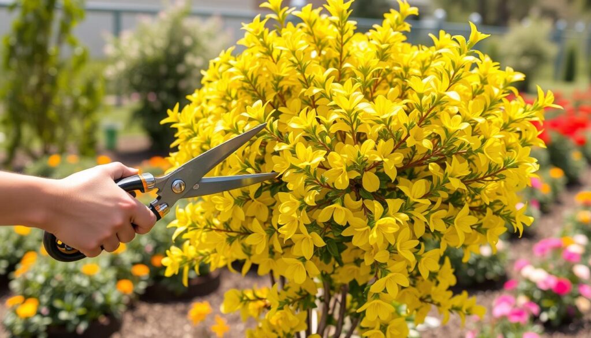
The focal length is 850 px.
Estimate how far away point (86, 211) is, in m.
0.80
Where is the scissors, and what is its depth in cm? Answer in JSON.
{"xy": [176, 187], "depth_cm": 91.3}
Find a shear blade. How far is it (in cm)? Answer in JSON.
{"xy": [226, 183], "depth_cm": 91.5}
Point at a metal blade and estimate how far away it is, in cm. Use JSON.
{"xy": [200, 166], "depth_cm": 92.5}
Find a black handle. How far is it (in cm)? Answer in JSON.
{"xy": [75, 254], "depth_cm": 89.3}
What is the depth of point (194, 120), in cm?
101.9
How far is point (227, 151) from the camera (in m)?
0.93
